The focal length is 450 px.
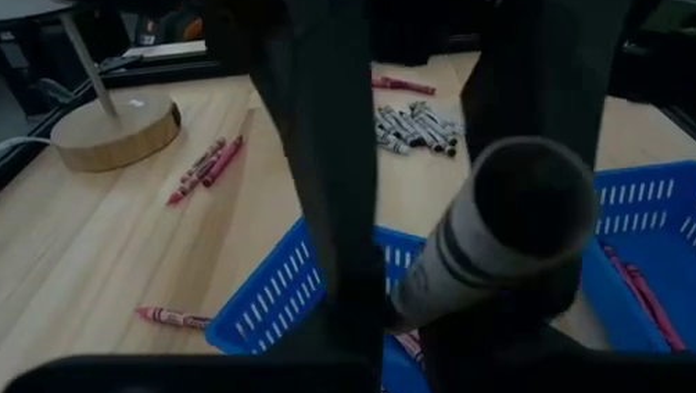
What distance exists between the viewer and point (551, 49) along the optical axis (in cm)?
7.6

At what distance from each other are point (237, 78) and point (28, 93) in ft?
8.832

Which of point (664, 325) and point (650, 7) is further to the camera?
point (664, 325)

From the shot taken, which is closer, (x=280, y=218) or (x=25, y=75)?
(x=280, y=218)

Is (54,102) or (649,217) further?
(54,102)

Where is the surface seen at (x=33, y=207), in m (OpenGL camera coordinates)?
(-0.320, -0.011, -0.465)

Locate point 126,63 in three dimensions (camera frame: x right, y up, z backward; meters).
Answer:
(-0.355, 0.214, -0.727)

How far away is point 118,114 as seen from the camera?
1.776 ft

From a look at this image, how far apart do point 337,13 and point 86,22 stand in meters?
2.970

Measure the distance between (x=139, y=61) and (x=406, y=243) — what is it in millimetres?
640

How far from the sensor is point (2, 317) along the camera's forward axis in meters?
0.350

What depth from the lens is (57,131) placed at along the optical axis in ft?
1.720

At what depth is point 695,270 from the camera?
299 mm

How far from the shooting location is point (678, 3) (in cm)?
10.7

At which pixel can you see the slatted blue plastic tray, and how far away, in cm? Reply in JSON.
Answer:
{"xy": [693, 235], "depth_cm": 30.9}

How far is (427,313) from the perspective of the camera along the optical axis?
0.075 meters

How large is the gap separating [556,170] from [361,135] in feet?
0.091

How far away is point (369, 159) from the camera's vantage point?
6.6 centimetres
